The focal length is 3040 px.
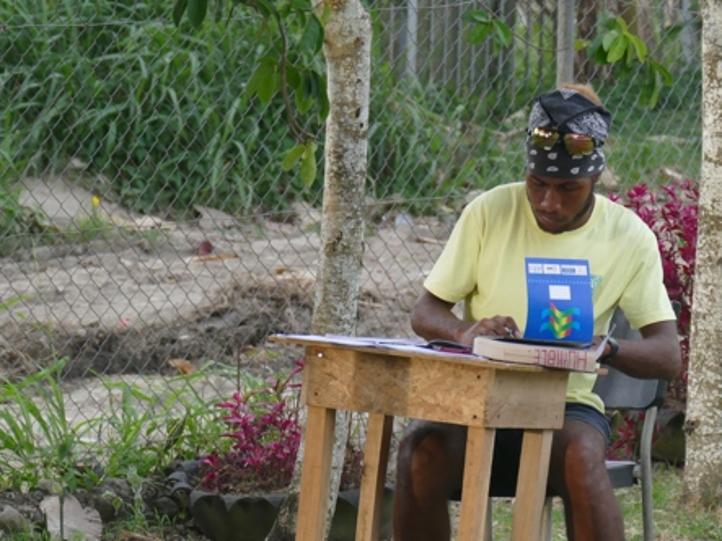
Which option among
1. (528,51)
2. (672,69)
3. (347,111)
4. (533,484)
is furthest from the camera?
(672,69)

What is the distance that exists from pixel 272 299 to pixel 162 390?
2514 millimetres

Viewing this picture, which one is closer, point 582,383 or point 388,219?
point 582,383

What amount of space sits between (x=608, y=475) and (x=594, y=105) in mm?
964

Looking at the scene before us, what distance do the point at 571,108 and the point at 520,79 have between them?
408 inches

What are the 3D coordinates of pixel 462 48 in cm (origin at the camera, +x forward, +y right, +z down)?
(1770, 59, -130)

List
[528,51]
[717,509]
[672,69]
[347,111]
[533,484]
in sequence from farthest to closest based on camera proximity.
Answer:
1. [672,69]
2. [528,51]
3. [717,509]
4. [347,111]
5. [533,484]

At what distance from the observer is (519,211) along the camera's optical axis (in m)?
8.28

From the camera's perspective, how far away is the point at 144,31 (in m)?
17.0

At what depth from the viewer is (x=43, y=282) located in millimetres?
15947

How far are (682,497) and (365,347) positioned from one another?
15.5 feet

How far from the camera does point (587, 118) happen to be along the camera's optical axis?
7824 mm

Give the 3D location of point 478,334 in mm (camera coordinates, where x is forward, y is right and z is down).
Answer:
(7370, 285, 156)

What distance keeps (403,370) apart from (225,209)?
11.1 m

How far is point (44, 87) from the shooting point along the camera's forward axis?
17.0 meters

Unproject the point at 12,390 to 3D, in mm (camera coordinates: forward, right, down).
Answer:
(11217, -1288, 442)

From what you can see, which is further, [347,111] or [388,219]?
[388,219]

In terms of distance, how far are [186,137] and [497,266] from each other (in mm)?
9572

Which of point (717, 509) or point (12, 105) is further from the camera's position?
point (12, 105)

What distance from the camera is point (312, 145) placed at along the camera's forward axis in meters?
8.70

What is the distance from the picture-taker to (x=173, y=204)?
17587mm

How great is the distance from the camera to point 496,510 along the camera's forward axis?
11.6 meters

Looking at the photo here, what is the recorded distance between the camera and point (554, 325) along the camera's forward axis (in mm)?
7050
